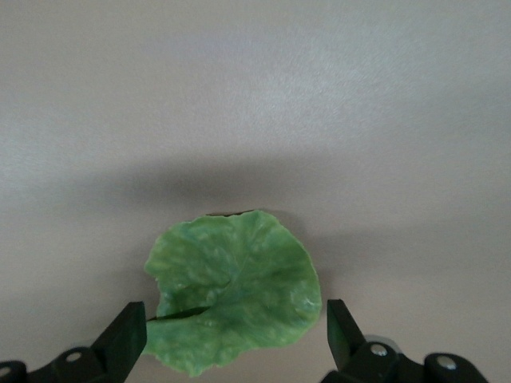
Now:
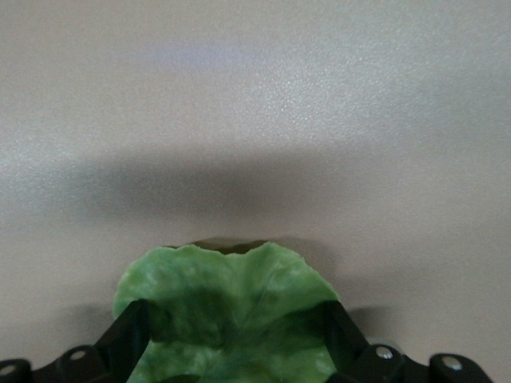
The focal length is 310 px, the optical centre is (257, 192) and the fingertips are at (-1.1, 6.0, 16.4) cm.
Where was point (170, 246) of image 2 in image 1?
[189, 218]
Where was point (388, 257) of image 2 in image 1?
[348, 224]
